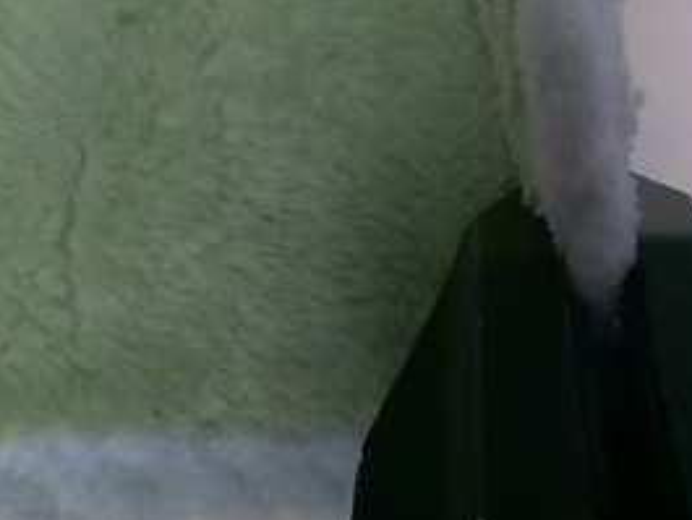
Comparing the surface at (413, 351) and the surface at (97, 176), the smaller distance from the camera belongs to the surface at (413, 351).
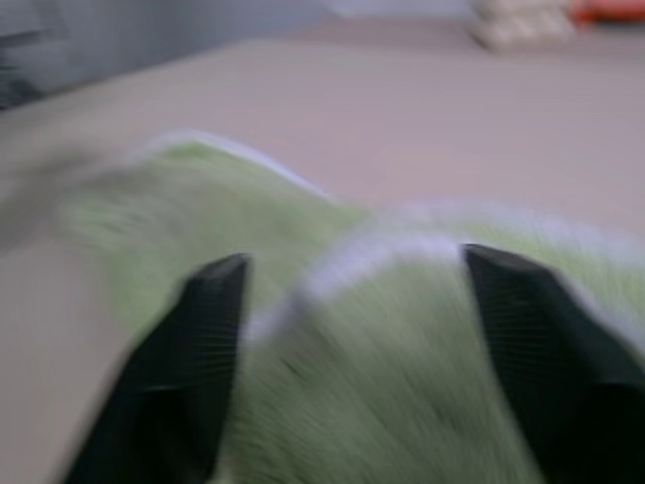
Comparing the surface at (238, 209) and the towel seen at (354, 372), the smaller distance from the camera belongs to the towel seen at (354, 372).
